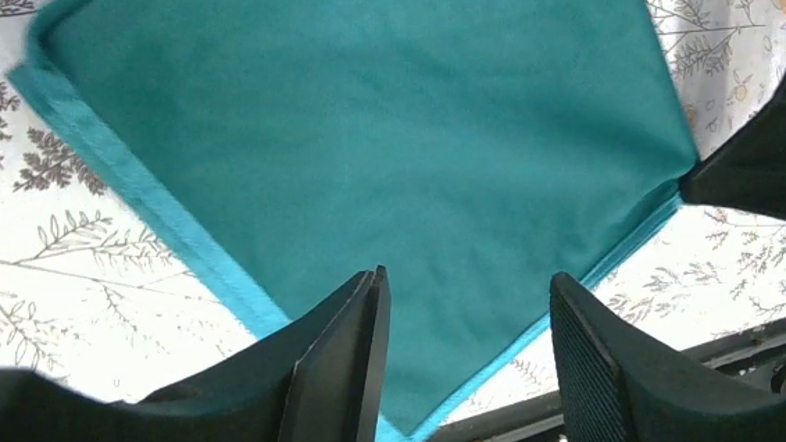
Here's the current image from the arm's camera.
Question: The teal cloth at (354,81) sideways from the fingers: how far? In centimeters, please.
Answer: Left by 4.7cm

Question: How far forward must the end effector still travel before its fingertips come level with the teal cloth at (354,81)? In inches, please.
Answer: 4.5in

